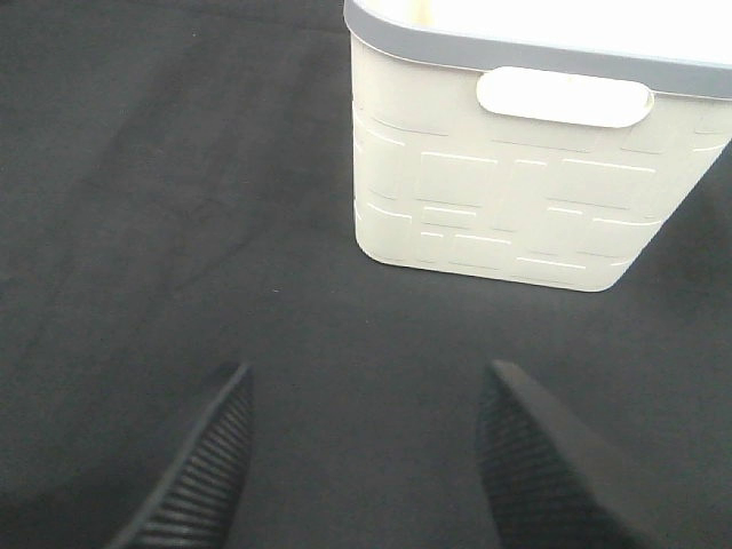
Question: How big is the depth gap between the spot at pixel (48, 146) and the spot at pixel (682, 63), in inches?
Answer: 9 inches

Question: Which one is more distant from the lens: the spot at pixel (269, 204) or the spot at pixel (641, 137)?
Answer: the spot at pixel (269, 204)

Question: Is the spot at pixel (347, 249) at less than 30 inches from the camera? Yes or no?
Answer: yes

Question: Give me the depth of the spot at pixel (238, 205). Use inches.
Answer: 19 inches

